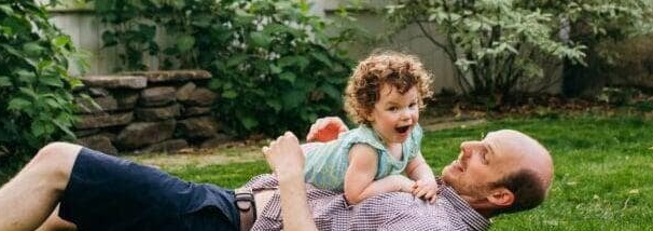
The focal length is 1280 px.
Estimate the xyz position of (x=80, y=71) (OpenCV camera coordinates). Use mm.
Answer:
(-1461, -260, 7554)

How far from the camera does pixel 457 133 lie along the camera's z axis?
313 inches

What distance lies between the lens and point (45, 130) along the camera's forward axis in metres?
6.07

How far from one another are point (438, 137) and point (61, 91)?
248 centimetres

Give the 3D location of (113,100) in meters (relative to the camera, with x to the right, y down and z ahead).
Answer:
(-1.24, -0.09, 7.41)

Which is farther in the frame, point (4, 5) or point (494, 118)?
point (494, 118)

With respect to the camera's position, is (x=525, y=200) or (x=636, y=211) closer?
(x=525, y=200)

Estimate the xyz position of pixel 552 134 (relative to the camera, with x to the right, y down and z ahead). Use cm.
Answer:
(133, 11, 765)

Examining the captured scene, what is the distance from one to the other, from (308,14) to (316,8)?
944 mm

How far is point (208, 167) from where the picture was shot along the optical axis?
263 inches

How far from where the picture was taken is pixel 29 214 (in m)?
3.43

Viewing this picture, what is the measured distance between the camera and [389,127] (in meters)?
3.63

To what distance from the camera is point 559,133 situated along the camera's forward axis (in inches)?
302

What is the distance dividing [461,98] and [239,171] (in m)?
3.87

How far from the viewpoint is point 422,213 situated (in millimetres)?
3665

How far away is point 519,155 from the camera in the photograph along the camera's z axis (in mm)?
3700

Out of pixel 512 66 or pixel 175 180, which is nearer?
pixel 175 180

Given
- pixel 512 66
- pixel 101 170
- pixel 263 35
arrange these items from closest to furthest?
pixel 101 170
pixel 263 35
pixel 512 66

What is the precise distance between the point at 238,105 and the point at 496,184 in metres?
4.46

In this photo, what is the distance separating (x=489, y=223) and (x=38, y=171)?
138cm

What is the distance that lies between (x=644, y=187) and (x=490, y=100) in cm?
410

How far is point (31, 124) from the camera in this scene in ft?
20.1

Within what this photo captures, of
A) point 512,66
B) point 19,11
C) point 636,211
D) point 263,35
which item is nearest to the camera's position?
point 636,211
